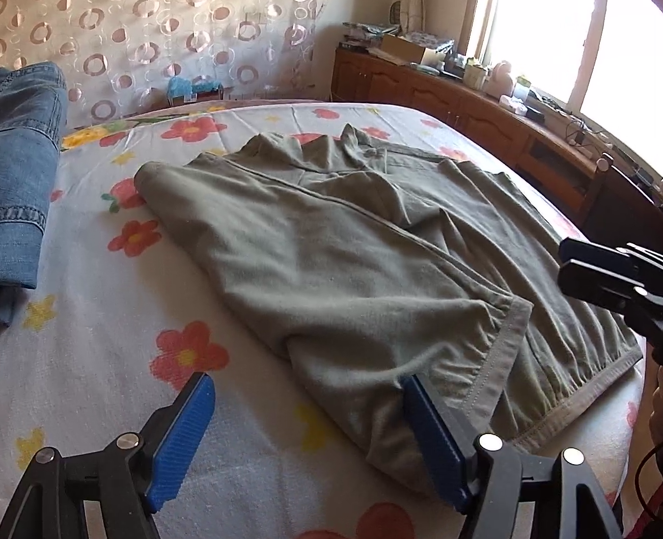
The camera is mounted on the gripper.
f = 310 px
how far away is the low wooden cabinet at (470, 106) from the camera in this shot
1.201 meters
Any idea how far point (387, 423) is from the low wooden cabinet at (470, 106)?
1.494 meters
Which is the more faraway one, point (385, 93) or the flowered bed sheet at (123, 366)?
point (385, 93)
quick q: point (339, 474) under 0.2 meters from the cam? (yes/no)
yes
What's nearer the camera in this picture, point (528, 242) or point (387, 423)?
point (387, 423)
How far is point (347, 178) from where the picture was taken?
0.205 meters
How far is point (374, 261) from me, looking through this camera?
0.161 meters
